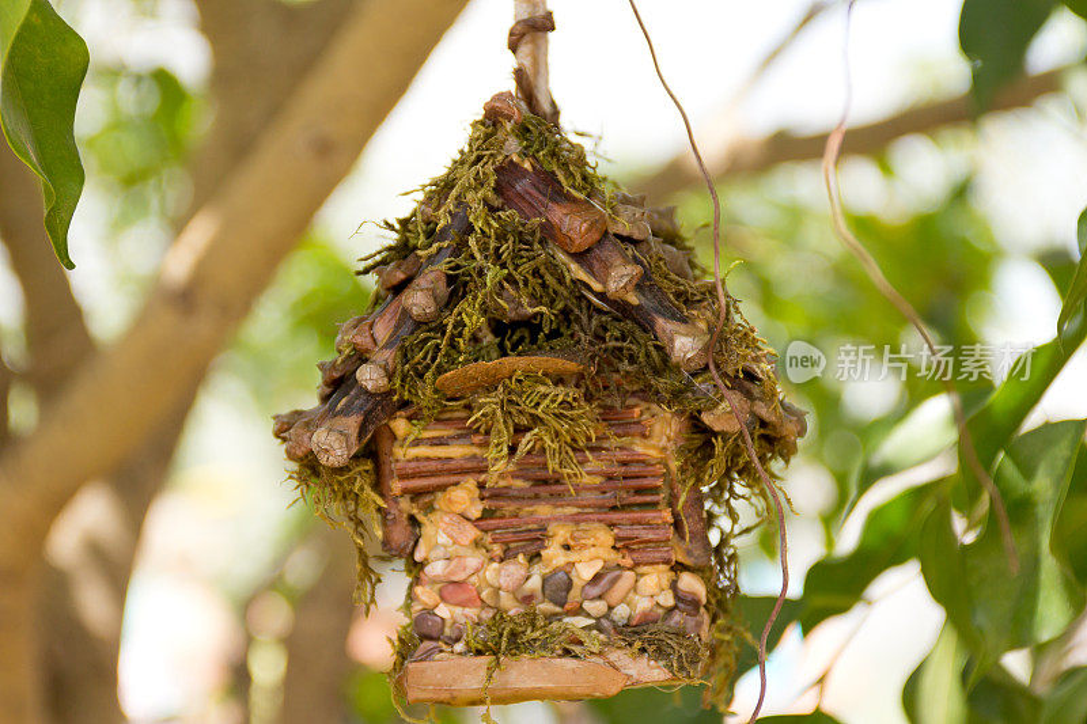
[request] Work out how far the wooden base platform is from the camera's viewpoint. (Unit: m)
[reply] The distance from the camera to the wooden base platform is 0.450 m.
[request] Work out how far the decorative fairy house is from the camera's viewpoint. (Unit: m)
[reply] The distance from the camera to the decorative fairy house is 0.456 m.
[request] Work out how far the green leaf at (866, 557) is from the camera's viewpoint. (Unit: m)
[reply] The distance from the camera to the green leaf at (866, 557) is 0.628 m.
